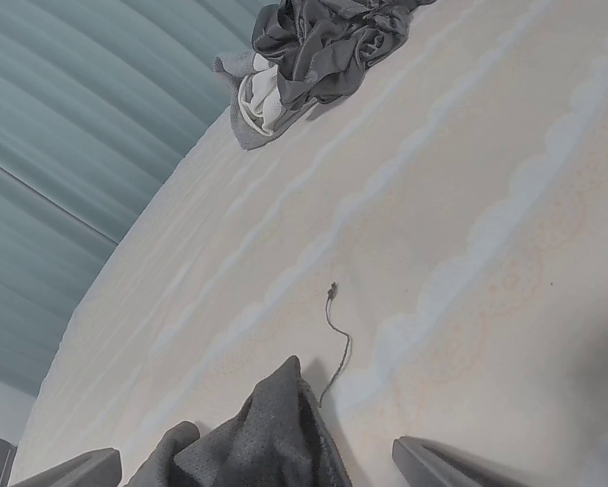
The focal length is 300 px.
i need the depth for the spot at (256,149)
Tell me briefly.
39.1cm or so.
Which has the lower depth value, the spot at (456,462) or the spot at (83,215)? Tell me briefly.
The spot at (456,462) sits closer.
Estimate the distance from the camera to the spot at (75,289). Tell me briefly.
Depth: 144.2cm.
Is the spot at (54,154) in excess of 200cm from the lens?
No.
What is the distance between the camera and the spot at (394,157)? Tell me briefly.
Depth: 17.5cm.
